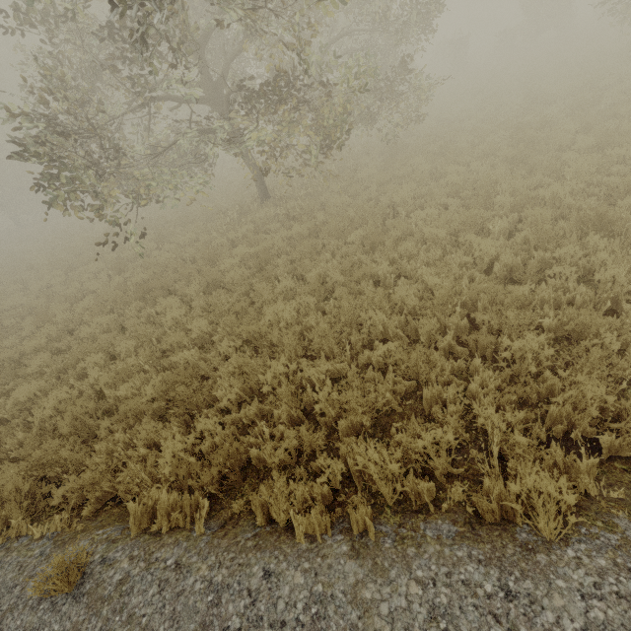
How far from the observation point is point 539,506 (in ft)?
8.98

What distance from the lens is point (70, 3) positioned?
5277mm

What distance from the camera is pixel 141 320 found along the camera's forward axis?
324 inches

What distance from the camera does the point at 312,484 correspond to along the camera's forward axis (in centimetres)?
360

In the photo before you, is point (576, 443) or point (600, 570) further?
point (576, 443)

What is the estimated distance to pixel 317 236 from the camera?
9.95 meters

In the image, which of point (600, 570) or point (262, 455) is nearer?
point (600, 570)

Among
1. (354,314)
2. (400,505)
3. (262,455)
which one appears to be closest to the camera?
(400,505)

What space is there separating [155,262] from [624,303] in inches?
463

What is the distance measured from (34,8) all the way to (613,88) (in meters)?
16.9

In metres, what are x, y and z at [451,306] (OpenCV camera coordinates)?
(2.26, -0.16, 5.25)

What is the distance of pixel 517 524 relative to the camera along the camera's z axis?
2.87 meters

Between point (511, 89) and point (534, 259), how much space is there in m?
17.2

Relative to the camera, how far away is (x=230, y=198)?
15625mm

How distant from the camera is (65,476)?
15.6 feet

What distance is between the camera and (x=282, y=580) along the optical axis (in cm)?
284

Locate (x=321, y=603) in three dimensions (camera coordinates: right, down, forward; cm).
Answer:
(5, 240, 262)

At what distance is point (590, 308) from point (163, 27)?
20063 mm

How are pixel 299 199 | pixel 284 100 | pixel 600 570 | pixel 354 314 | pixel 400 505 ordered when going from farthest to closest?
pixel 299 199
pixel 284 100
pixel 354 314
pixel 400 505
pixel 600 570

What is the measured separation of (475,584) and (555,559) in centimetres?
66

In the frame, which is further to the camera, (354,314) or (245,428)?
(354,314)

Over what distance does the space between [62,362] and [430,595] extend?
30.3 ft

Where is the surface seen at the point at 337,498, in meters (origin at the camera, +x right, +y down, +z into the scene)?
(0.26, 2.12, 3.66)
